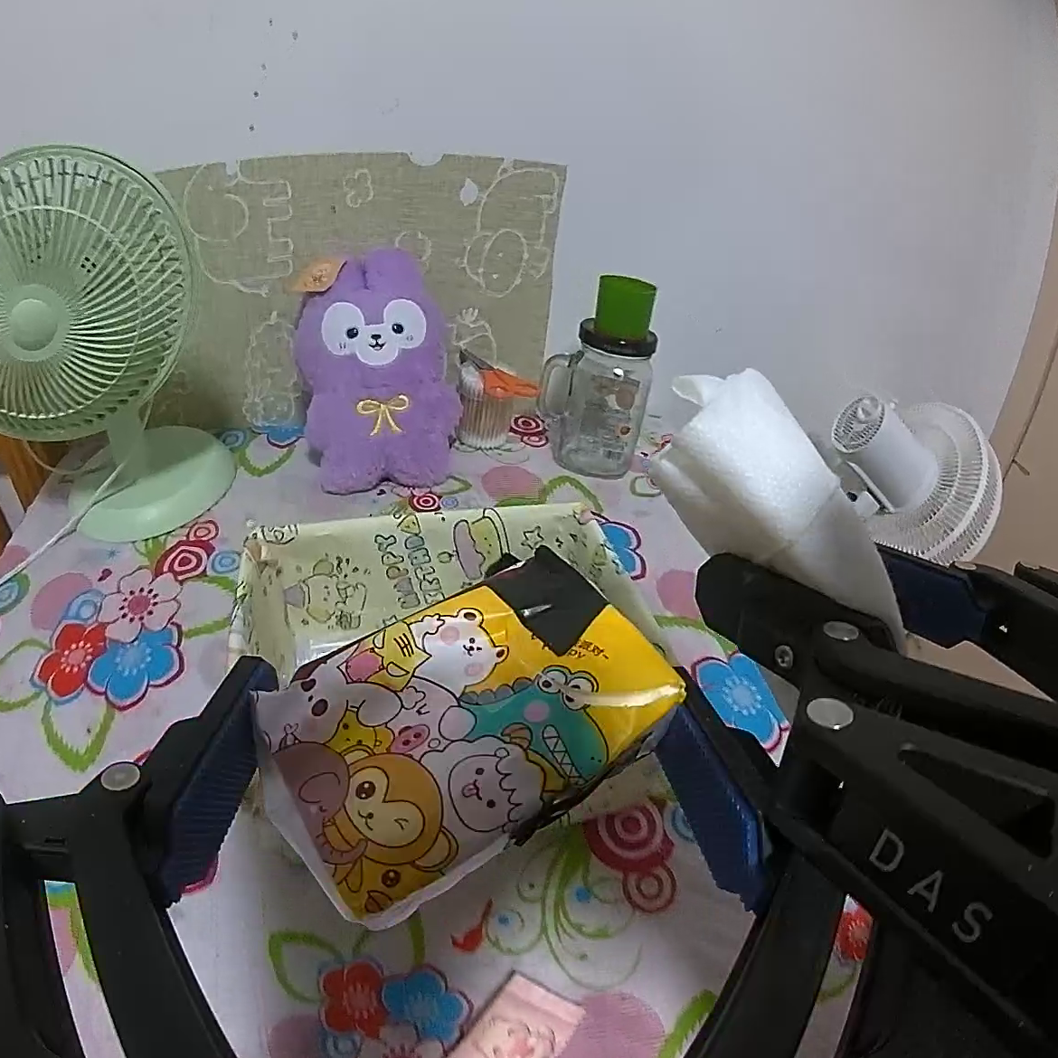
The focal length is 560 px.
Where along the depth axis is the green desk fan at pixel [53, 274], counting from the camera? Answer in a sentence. Along the camera's viewing axis, the green desk fan at pixel [53, 274] is 9.8 inches out.
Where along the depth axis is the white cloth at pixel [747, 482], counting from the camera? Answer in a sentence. Along the camera's viewing axis, the white cloth at pixel [747, 482] is 3.7 inches out.
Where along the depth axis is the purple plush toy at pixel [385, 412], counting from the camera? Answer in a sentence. Along the camera's viewing axis, the purple plush toy at pixel [385, 412] is 18.1 inches out.
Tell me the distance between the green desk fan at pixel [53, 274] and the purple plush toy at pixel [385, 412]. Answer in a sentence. The distance from the green desk fan at pixel [53, 274] to the purple plush toy at pixel [385, 412] is 11.3 inches.
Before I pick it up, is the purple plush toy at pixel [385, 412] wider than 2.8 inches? yes
